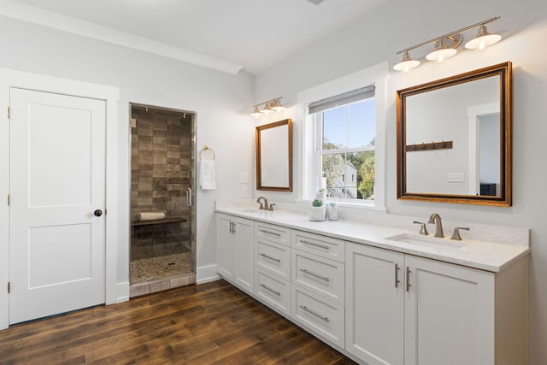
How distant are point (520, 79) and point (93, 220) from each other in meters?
3.50

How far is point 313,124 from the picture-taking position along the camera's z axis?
3170mm

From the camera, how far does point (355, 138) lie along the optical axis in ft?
9.04

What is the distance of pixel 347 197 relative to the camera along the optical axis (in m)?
2.85

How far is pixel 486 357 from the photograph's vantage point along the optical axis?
1.31 meters

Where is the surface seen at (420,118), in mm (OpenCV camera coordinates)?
(1079, -472, 2115)

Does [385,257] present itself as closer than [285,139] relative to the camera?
Yes

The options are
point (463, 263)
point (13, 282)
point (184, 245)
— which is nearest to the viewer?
point (463, 263)

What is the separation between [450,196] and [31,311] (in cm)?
351

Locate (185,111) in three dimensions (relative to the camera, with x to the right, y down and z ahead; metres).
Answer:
(-1.03, -0.83, 3.35)

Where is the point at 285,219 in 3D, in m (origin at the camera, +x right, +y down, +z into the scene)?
(0.11, 0.35, 2.72)

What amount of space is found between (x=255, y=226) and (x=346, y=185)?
99 cm

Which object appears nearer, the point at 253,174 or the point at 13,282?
the point at 13,282

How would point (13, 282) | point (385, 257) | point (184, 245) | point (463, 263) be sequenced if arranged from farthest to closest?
point (184, 245), point (13, 282), point (385, 257), point (463, 263)

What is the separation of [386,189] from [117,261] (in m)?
2.68

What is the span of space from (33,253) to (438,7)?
3792 mm

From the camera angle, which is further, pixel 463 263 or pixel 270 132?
pixel 270 132

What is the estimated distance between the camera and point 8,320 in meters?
2.40

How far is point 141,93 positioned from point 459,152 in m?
2.97

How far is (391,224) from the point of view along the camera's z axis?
2.26 metres

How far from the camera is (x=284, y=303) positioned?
8.09ft

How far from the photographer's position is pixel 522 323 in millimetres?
1578

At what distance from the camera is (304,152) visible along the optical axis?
3.15 meters
